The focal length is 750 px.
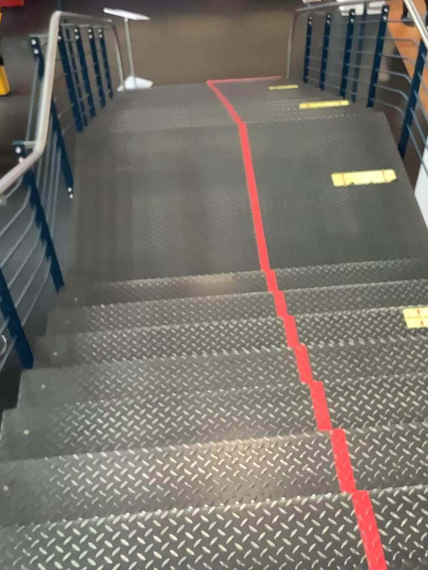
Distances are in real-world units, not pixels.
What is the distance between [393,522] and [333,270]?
216 cm

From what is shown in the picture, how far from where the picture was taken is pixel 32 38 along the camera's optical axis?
432cm

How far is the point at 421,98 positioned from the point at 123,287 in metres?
2.25

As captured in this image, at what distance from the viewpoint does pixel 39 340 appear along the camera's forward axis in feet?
11.3

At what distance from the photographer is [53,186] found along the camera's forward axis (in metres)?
4.29

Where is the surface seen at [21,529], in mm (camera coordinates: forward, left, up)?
(2197, 545, -693)

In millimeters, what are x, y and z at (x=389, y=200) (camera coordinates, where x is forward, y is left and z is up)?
(4721, -1117, 540)

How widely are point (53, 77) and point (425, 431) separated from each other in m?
2.99

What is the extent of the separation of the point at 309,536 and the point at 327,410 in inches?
27.9

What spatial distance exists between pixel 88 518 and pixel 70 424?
56 centimetres

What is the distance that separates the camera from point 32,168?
12.5 ft

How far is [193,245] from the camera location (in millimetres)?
4438

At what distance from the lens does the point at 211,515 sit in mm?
2191

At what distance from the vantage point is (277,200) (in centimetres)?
468

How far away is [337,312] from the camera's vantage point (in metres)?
3.59

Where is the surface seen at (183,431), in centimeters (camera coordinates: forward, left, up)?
(263, 11, -50)

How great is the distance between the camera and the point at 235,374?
2976mm
